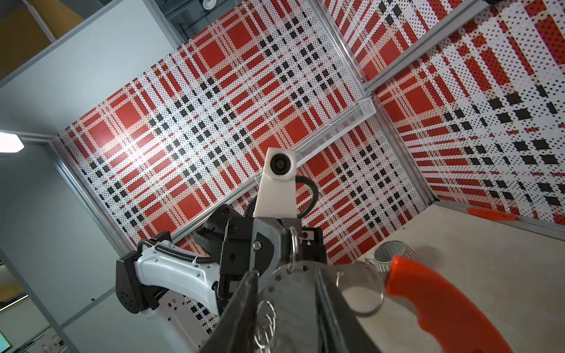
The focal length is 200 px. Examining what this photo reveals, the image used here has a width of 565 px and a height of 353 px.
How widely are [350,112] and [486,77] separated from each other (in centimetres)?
35.3

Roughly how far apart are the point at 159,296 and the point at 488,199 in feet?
2.81

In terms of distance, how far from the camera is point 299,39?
0.72 meters

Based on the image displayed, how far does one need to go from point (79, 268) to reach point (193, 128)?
66.0 cm

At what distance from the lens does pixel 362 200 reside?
30.01 inches

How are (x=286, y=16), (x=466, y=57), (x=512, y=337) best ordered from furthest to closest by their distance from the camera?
(x=286, y=16) → (x=466, y=57) → (x=512, y=337)

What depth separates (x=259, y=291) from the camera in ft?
0.41

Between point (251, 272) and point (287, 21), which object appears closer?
point (251, 272)

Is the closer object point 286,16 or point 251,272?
point 251,272

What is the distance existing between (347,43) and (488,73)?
0.43 metres

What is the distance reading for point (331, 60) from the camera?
0.73 meters

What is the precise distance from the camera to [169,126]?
0.71m

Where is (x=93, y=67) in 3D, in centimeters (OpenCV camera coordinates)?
(-68.3, -34.9, 70.0)

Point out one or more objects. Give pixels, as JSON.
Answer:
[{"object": "grey plate", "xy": [293, 293]}, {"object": "ribbed grey-green mug", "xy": [391, 250]}]

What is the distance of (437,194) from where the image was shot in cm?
73.3

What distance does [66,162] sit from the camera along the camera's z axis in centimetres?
69.3

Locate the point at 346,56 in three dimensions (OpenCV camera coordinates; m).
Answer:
(0.216, -0.388, 0.706)

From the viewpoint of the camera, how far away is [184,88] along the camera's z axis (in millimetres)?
710
